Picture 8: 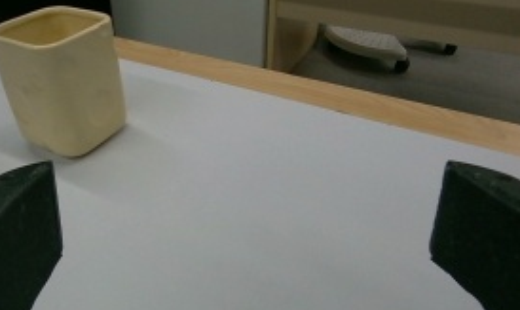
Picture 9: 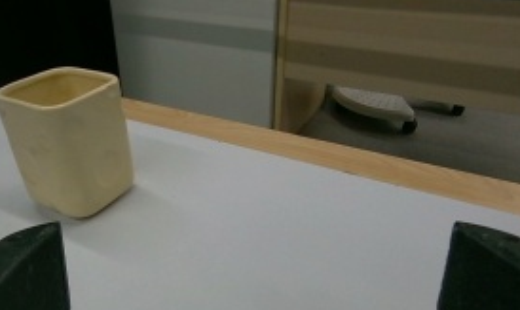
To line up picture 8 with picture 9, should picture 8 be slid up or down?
down
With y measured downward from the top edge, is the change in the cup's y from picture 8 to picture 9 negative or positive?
positive
